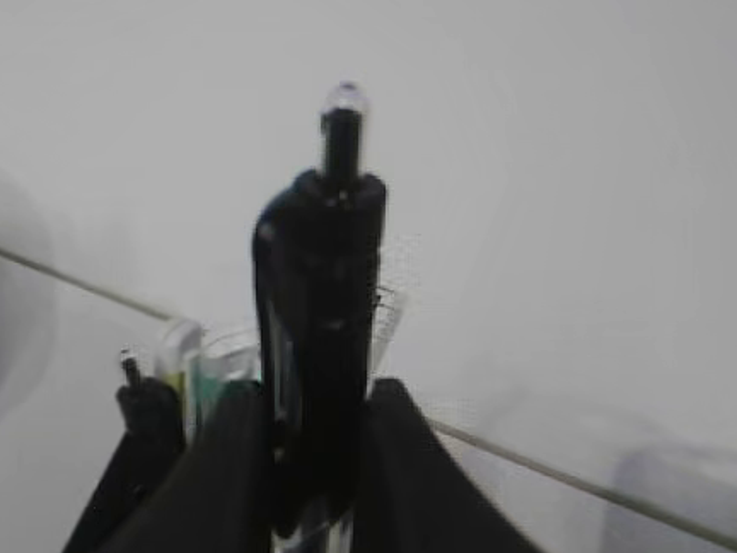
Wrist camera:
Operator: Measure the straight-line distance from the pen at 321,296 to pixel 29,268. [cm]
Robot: 30.5 cm
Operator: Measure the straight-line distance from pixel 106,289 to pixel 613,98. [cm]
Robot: 35.0 cm
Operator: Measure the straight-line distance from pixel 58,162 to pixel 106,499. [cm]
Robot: 22.8 cm
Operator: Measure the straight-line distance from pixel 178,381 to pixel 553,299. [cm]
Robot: 25.1 cm
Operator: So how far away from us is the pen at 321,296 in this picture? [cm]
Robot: 9.9 cm
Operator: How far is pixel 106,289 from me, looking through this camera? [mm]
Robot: 370 mm
